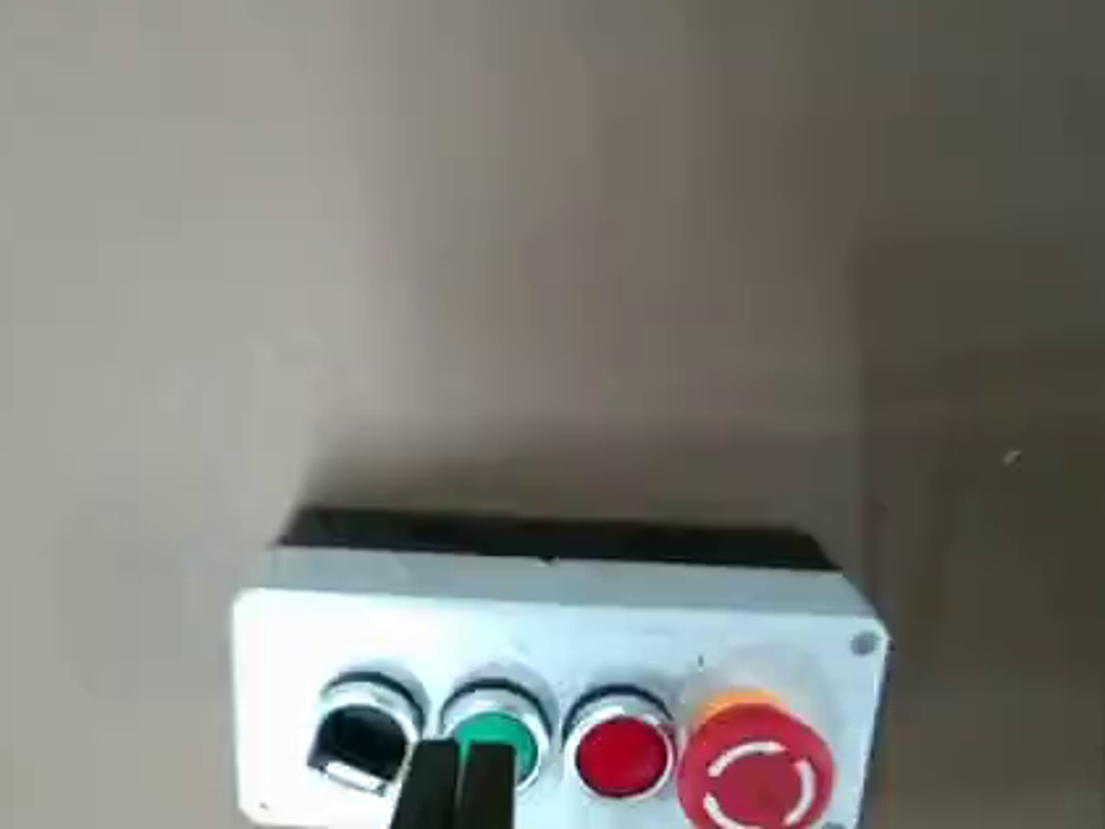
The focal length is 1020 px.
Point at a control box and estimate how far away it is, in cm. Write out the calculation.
Pixel: (678, 680)
Edge pixels: (232, 665), (877, 695)
Span in pixels = √((877 - 232)² + (695 - 665)²) = 646 px
True span ≈ 16.8 cm
Distance = focal length · true span / span in pixels = 1020 · 16.8 / 646 = 26.5 cm
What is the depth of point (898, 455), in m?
0.32
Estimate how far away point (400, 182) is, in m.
0.29
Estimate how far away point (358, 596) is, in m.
0.26
